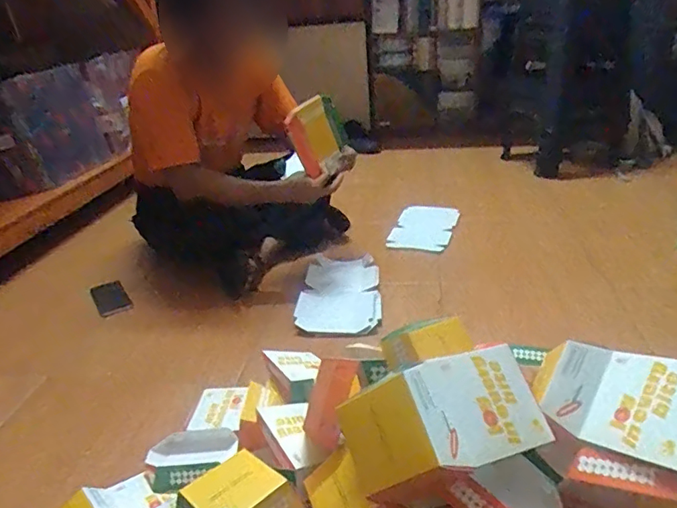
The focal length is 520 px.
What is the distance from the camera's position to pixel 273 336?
110.7cm

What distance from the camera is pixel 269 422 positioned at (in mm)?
680

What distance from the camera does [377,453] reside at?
0.53 meters

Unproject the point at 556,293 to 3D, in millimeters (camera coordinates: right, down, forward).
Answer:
(536, 97, 1293)

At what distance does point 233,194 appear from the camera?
128.5 cm

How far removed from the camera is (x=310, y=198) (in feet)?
4.11

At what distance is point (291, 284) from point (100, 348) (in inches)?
17.86

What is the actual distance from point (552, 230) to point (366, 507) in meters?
1.25

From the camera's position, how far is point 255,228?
1401 millimetres

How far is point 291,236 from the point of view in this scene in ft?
4.83

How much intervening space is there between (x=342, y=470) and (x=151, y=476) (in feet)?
1.06

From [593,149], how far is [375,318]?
1.33 m

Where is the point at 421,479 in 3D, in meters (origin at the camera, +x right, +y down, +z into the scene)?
(0.074, 0.200, 0.466)

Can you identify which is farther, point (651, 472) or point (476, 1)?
point (476, 1)

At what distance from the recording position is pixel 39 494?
0.96m

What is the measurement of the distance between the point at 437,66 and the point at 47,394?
6.746 ft

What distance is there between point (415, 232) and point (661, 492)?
3.399ft

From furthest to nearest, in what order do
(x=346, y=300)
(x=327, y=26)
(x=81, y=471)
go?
1. (x=327, y=26)
2. (x=346, y=300)
3. (x=81, y=471)

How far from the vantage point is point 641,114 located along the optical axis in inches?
77.56

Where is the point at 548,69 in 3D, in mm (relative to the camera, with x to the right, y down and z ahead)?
(837, -735, 2090)

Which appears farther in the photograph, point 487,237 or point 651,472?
point 487,237

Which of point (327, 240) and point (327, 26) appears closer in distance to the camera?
point (327, 240)

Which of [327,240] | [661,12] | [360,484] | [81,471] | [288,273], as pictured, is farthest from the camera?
[661,12]
